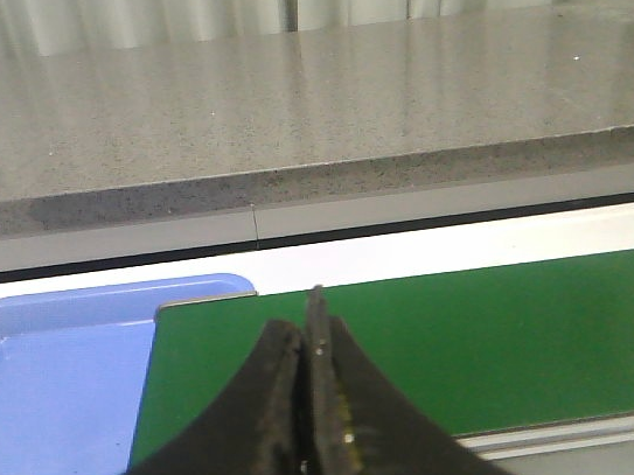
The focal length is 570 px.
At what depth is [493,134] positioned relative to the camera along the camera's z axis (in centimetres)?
60.7

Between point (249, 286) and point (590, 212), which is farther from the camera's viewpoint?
point (590, 212)

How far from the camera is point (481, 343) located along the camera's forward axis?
381 mm

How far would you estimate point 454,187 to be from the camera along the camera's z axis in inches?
23.87

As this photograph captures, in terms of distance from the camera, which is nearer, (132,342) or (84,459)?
(84,459)

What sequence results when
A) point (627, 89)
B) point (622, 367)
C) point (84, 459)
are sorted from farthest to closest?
point (627, 89) > point (84, 459) > point (622, 367)

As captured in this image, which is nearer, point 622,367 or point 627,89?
point 622,367

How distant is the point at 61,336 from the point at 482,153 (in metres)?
0.444

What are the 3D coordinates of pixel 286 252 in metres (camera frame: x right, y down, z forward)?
(-0.033, 0.016, 0.618)

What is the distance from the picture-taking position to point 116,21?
1075 millimetres

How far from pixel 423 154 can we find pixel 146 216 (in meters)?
0.291

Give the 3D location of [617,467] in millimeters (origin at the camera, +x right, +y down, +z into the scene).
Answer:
(181, 138, 356)

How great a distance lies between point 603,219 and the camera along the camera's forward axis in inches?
24.48

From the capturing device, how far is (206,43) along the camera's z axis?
3.559 ft

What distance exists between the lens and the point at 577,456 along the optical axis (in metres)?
0.346

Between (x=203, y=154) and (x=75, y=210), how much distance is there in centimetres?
14.5

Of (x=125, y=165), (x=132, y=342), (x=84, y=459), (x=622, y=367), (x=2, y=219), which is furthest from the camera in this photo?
(x=125, y=165)

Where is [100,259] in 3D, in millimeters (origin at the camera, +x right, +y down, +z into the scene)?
(-233, 24, 615)

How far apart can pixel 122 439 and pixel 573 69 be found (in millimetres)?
705

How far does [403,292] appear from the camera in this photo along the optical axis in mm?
433

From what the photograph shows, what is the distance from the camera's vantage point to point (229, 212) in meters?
0.599

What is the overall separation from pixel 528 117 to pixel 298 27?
2.023 feet

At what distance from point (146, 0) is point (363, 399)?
113.4 centimetres
